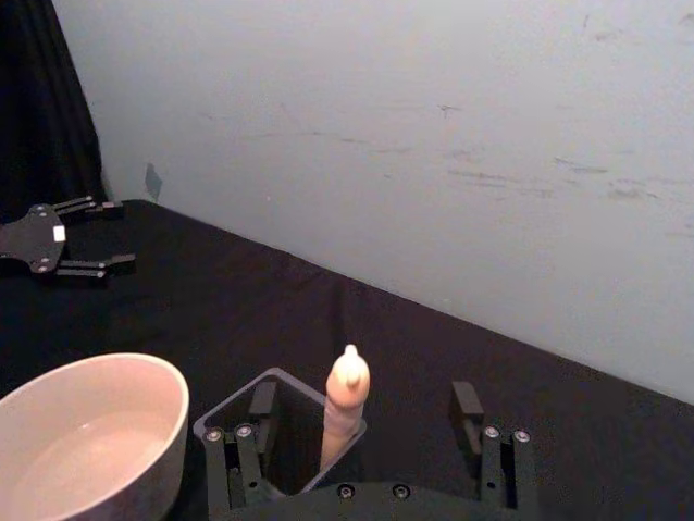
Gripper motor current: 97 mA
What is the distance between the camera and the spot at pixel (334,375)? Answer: 16.8 cm.
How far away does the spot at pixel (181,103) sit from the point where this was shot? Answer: 66.7 cm.
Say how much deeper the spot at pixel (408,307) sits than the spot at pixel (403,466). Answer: 18.0 cm.
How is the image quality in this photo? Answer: The picture is somewhat soft and grainy, though the main objects are easy to make out.
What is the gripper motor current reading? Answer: The gripper motor current is 97 mA.
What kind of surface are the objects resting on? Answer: A surface covered in black cloth.
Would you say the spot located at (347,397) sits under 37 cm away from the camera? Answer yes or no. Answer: Yes.
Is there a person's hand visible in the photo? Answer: No, there isn't.
